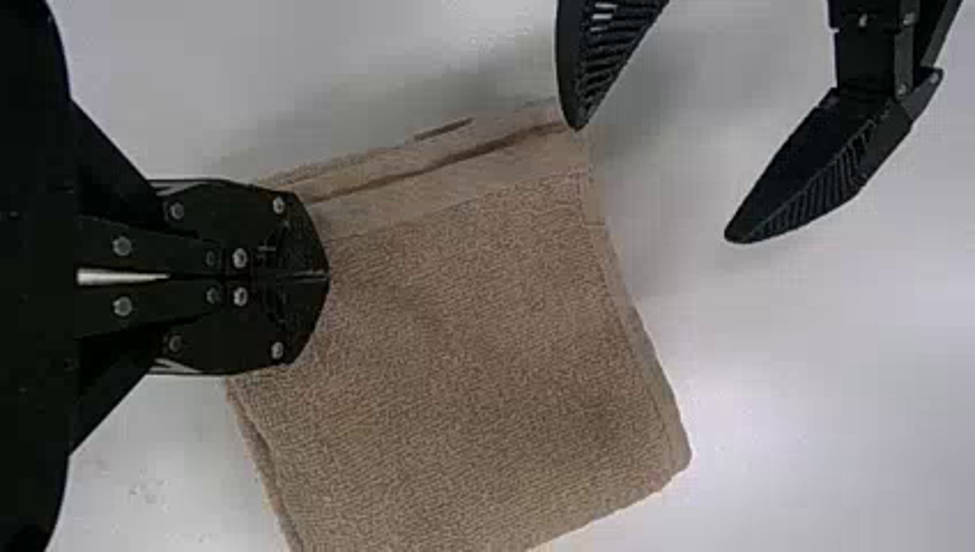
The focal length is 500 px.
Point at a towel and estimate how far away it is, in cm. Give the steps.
Position in the image: (465, 426)
Edge pixels: (241, 418), (621, 286)
Span in the image = sqrt((621 - 241)**2 + (418 - 286)**2) = 402 px
Actual span ~ 16.9 cm
Distance from the camera = focal length * actual span / span in the image = 500 * 16.9 / 402 = 21.0 cm
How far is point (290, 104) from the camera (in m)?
0.213
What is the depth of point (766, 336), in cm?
31.0
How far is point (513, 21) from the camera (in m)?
0.235
